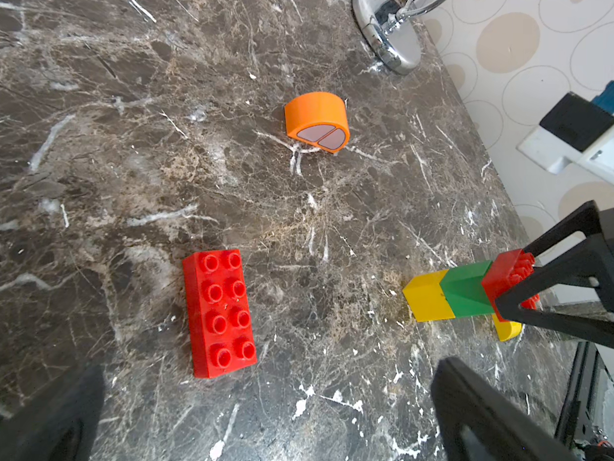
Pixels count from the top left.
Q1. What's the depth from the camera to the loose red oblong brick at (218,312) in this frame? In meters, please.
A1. About 0.19 meters.

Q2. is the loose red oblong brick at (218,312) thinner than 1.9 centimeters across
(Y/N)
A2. N.

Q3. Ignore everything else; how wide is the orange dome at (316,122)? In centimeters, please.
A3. The orange dome at (316,122): about 6 centimeters.

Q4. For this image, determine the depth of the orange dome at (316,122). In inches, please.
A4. Around 12 inches.

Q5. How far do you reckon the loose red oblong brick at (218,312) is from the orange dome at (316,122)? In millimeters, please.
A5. Close to 175 millimeters.

